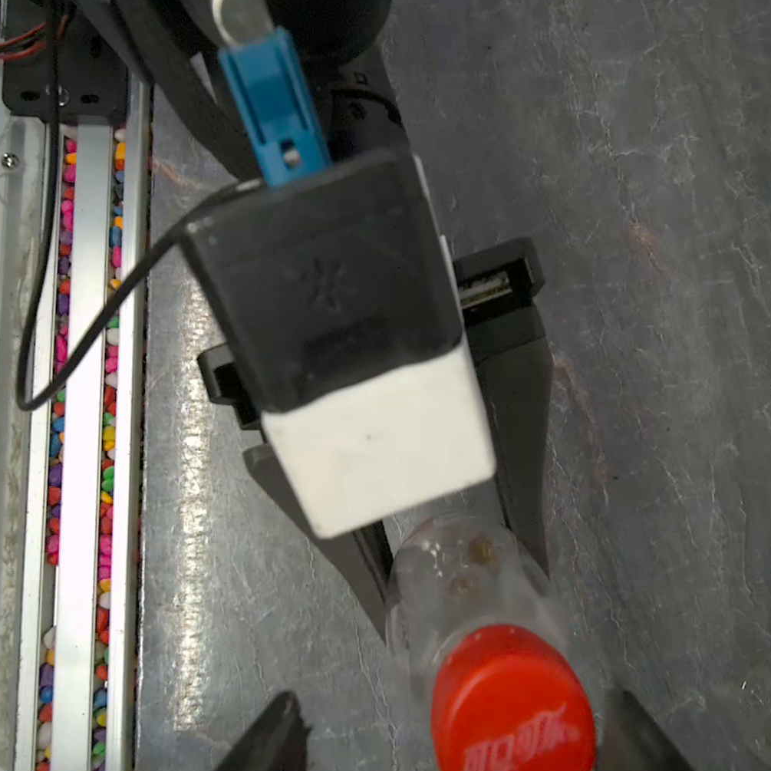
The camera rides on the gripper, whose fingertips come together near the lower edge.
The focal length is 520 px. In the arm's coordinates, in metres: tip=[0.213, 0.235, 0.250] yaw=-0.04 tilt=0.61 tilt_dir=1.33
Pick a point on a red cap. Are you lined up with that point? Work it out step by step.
Red cap: pixel (512, 726)
Where the gripper would land if lowered straight down: (452, 726)
Gap right in the picture ≈ 0.009 m
Gap up in the picture ≈ 0.003 m
Picture right, in the arm's axes = (cos(yaw), sin(yaw)) = (cos(-0.04), sin(-0.04)) = (0.999, -0.040)
Picture up, in the arm's axes = (-sin(yaw), cos(yaw)) = (0.040, 0.999)
Move = gap right × picture right + gap up × picture up = 0.009 × (0.999, -0.040) + 0.003 × (0.040, 0.999) = (0.009, 0.003) m
Target = tip + move = (0.213, 0.235) + (0.009, 0.003) = (0.222, 0.238) m
Distance to move = √(0.009² + 0.003²) = 0.009 m
Lined up (within 0.02 m)? 0.009 < 0.02, so yes
